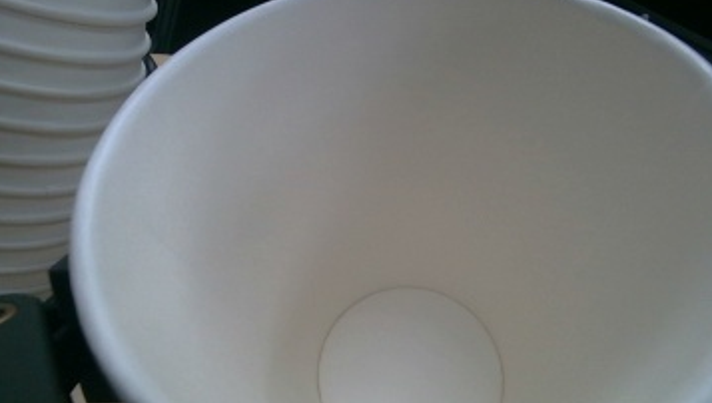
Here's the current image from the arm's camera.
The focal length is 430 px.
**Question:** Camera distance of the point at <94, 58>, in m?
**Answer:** About 0.153 metres from the camera.

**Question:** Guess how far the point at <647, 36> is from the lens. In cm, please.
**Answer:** 7.7 centimetres.

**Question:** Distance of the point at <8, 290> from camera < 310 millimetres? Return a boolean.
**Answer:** true

